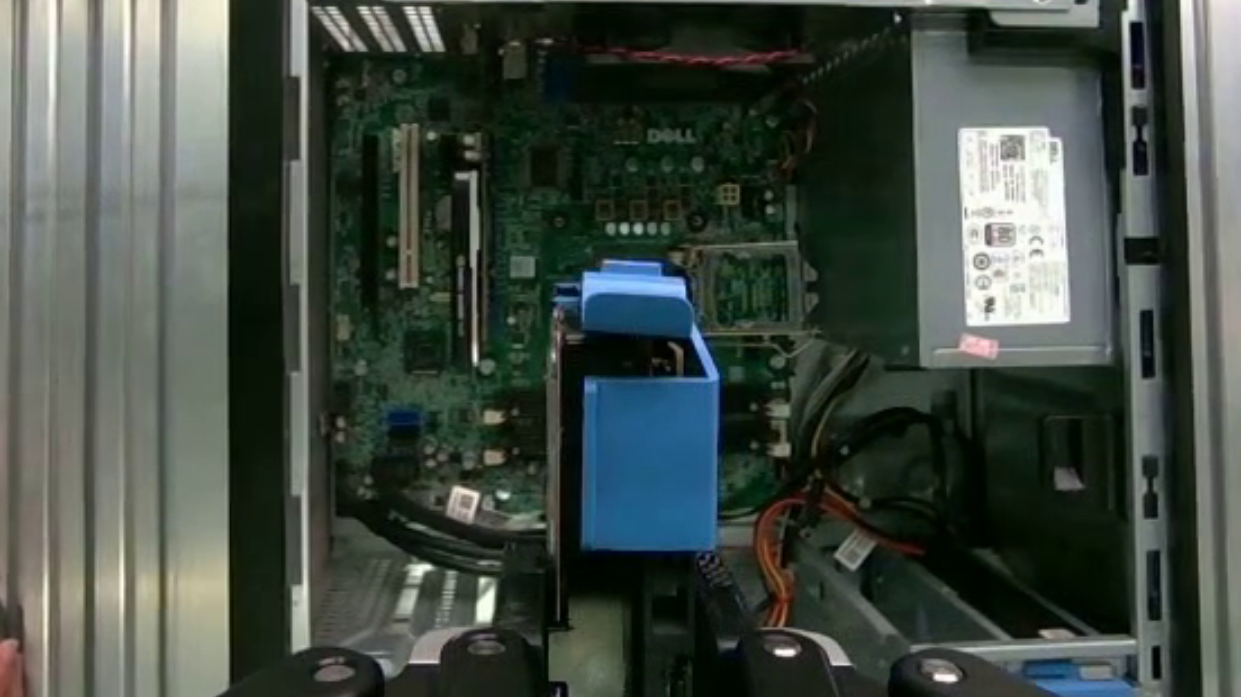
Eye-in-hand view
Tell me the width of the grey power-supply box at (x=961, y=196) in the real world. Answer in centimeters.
14.7 cm

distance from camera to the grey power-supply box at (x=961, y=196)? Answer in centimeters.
34.6 cm

